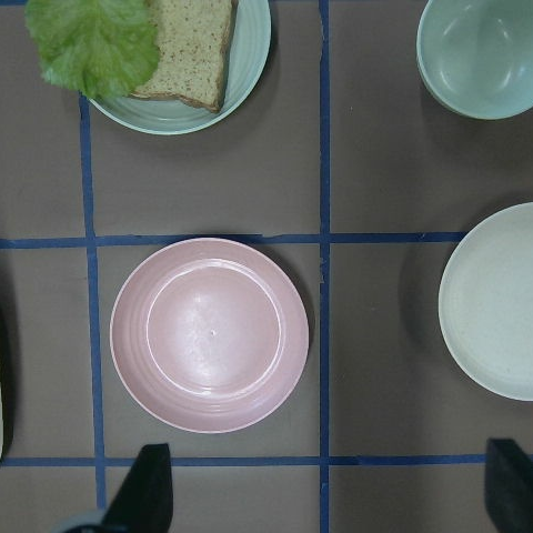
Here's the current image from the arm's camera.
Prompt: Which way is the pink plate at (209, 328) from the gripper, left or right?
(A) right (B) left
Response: (B)

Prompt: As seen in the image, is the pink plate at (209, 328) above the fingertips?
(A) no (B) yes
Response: (B)

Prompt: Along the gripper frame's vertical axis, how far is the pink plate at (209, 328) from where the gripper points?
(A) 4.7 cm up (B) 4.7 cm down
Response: (B)

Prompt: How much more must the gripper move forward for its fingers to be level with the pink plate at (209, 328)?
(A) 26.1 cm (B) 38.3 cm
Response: (B)

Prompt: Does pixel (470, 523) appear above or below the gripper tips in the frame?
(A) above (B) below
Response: (B)

